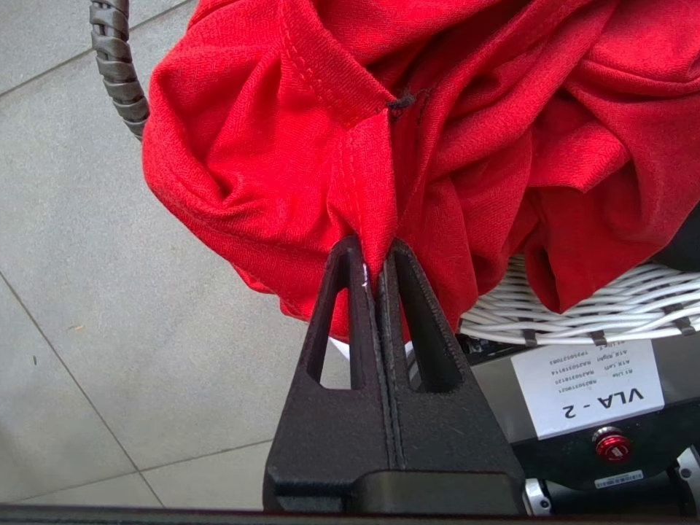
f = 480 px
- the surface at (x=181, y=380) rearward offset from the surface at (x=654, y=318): 44cm
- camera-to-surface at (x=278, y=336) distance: 68cm
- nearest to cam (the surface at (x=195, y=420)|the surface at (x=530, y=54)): the surface at (x=530, y=54)
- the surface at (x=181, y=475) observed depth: 79cm
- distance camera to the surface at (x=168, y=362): 70cm
